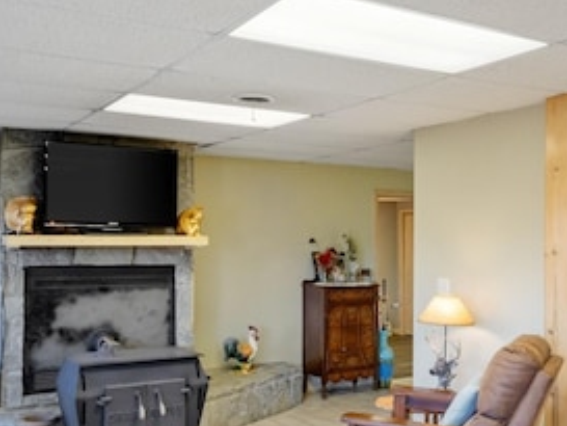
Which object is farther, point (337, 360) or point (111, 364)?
point (337, 360)

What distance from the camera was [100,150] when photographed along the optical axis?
204 inches

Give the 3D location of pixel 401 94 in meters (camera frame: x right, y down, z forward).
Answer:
(0.64, -0.63, 3.67)

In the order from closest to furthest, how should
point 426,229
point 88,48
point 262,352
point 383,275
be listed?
point 88,48 < point 426,229 < point 262,352 < point 383,275

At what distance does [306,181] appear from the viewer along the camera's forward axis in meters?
7.06

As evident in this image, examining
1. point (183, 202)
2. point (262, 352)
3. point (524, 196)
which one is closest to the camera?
point (524, 196)

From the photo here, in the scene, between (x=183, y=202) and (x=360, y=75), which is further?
(x=183, y=202)

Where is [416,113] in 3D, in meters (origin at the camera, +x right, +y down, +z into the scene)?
(0.83, -0.61, 4.20)

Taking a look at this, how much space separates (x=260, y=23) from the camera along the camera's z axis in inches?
102

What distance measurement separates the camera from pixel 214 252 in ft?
21.4

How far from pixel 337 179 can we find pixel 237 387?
8.55ft

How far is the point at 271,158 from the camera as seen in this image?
674cm

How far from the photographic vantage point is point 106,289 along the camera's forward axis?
539 cm

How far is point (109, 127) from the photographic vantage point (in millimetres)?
4969

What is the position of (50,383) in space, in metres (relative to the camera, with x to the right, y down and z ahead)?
(-1.73, 1.28, 5.13)

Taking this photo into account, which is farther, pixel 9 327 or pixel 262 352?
pixel 262 352

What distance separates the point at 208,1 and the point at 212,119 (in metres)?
2.34

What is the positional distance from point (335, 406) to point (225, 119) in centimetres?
310

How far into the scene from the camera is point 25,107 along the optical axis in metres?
4.20

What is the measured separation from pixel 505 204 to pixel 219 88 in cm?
186

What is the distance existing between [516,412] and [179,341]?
3.22m

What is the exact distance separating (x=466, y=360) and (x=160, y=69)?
2.65 m

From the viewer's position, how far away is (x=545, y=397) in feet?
9.80
